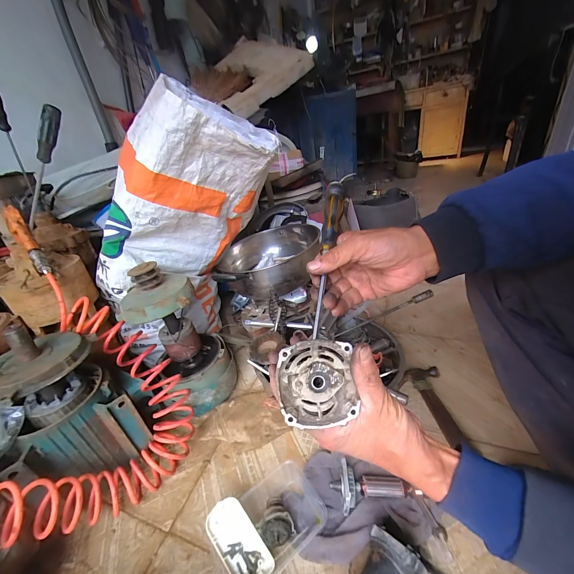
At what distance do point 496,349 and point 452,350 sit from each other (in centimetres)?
38.3

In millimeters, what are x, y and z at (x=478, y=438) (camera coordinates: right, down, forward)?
(373, 294, 543)

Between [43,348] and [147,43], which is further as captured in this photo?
[147,43]

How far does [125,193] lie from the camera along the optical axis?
50.2cm

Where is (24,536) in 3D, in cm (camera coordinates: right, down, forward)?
(-39.2, 37.3, 41.7)

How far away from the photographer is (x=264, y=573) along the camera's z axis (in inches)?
16.12

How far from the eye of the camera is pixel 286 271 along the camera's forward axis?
74.3cm

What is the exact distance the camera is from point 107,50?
139.0 centimetres

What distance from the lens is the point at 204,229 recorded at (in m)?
0.637

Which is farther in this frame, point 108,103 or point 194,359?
point 108,103

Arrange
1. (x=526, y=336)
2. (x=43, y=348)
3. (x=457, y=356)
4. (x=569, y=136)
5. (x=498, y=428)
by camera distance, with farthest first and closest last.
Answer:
(x=569, y=136)
(x=457, y=356)
(x=498, y=428)
(x=43, y=348)
(x=526, y=336)

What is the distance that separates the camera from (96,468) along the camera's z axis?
515 millimetres

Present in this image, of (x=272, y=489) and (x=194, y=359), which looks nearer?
(x=272, y=489)

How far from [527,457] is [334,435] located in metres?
0.485

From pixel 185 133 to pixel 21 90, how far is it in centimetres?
122.0

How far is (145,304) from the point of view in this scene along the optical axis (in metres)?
0.529

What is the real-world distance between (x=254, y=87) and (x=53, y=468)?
6.448ft

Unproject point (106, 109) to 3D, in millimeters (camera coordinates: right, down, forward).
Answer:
(-899, -884, 1385)

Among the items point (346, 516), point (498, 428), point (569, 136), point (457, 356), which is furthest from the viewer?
point (569, 136)

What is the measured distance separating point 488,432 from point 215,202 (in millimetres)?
718

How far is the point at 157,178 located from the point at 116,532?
24.52 inches

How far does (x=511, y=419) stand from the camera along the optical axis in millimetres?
565

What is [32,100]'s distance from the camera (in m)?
1.145
